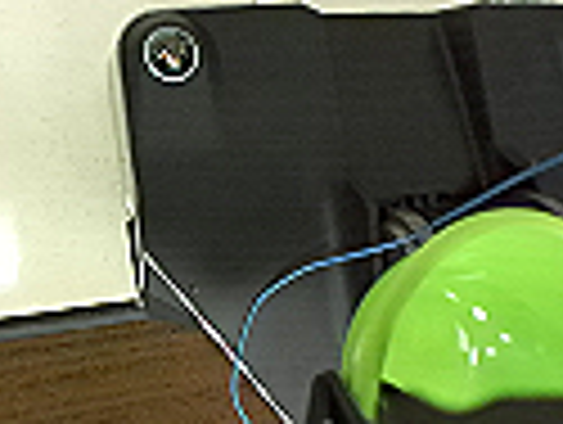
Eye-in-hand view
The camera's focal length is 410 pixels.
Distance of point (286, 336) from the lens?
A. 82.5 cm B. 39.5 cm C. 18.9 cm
B. 39.5 cm
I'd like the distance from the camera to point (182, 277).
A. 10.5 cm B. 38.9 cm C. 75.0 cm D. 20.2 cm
B. 38.9 cm
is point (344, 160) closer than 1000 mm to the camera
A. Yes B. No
A. Yes
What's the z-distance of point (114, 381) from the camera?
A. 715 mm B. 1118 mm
A. 715 mm
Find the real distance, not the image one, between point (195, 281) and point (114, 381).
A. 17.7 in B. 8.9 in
A. 17.7 in
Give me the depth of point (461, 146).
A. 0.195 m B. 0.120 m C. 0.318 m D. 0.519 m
D. 0.519 m
